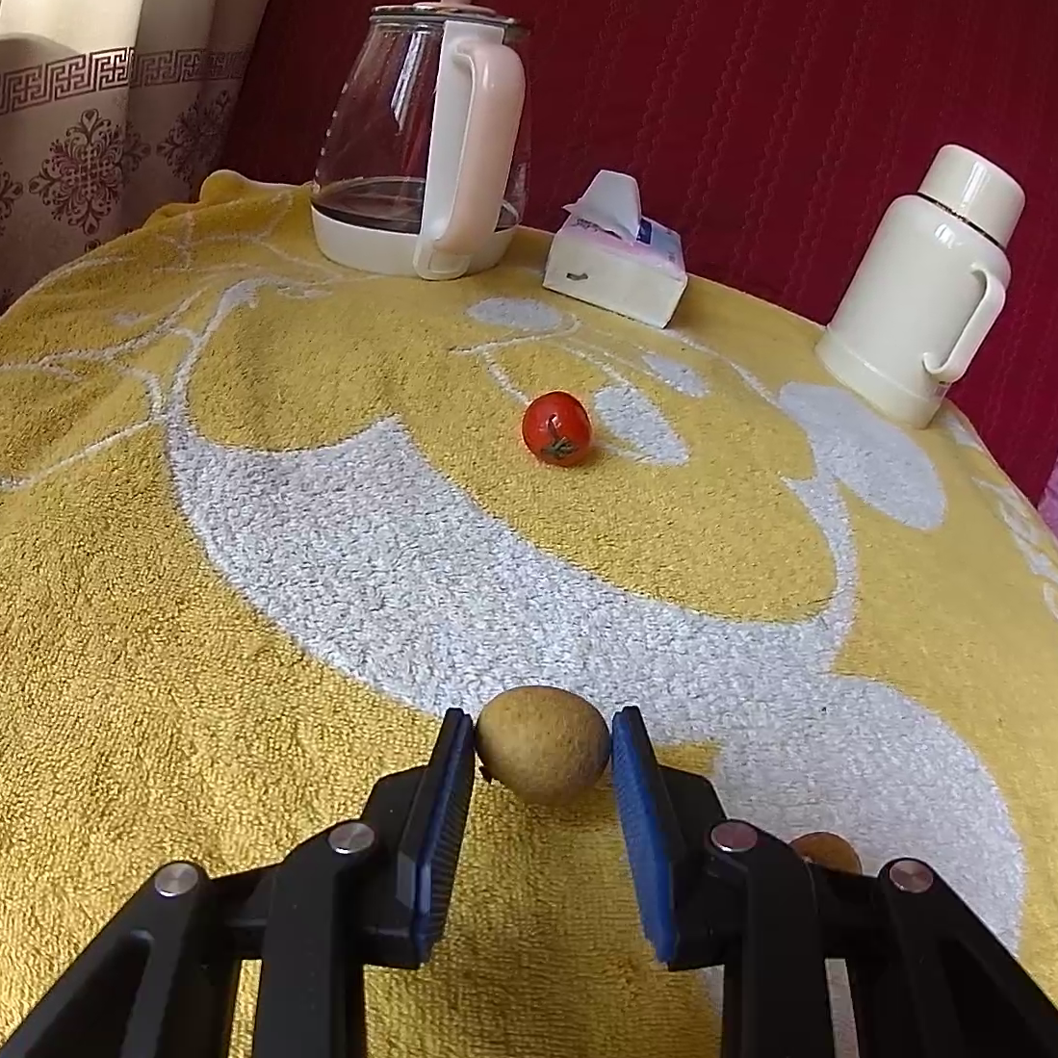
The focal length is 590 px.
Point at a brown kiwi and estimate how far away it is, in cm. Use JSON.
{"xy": [542, 745], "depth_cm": 11.6}
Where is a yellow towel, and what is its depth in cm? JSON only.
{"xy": [65, 709], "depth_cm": 11.2}
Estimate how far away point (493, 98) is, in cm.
22.8
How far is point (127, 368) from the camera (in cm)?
20.6
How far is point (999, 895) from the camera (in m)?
0.139
